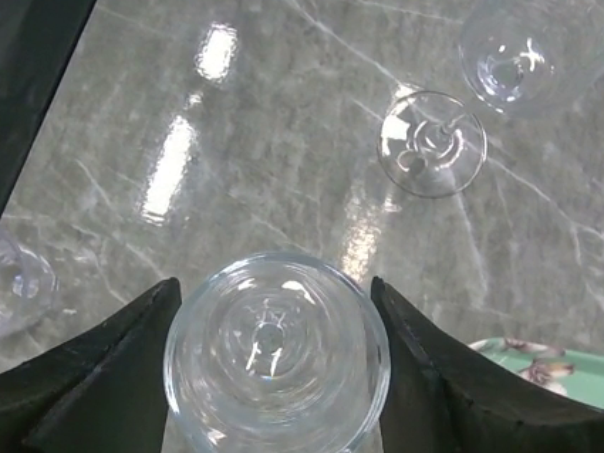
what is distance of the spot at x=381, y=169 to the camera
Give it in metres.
0.375 metres.
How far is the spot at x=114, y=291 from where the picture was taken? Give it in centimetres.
35.0 centimetres.
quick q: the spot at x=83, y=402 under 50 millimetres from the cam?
No.
